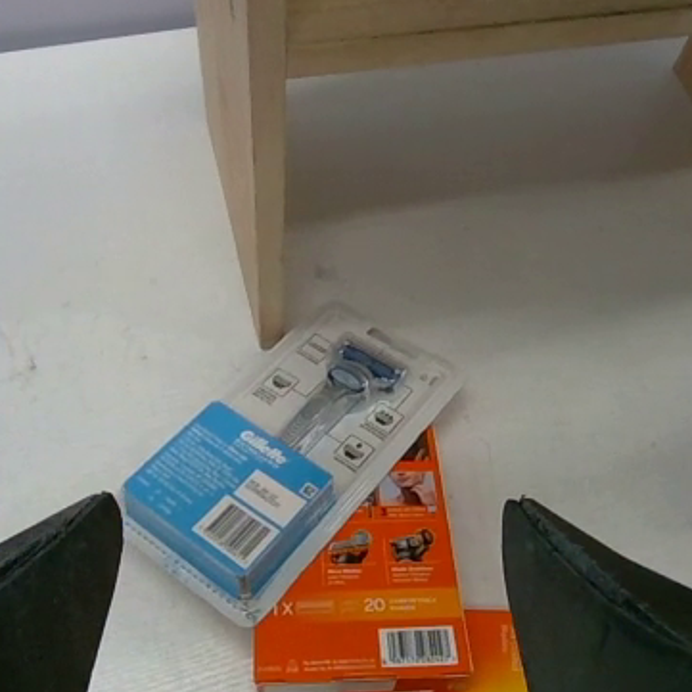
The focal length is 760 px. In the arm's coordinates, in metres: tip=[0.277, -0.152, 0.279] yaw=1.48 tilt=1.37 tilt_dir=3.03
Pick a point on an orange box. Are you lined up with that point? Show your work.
Orange box: at (370, 616)
Where the gripper would land if it went straight down: (293, 681)
Gap right in the picture ≈ 0.034 m
Gap up in the picture ≈ 0.030 m
Picture right, in the arm's axes = (cos(yaw), sin(yaw)) = (cos(1.48), sin(1.48)) = (0.091, 0.996)
Picture up, in the arm's axes = (-sin(yaw), cos(yaw)) = (-0.996, 0.091)
Move = gap right × picture right + gap up × picture up = 0.034 × (0.091, 0.996) + 0.030 × (-0.996, 0.091) = (-0.027, 0.037) m
Goal = tip + move = (0.277, -0.152) + (-0.027, 0.037) = (0.250, -0.115) m
Distance to move = √((-0.027)² + 0.037²) = 0.046 m
Lined up (within 0.02 m)? 0.046 ≥ 0.02, so no
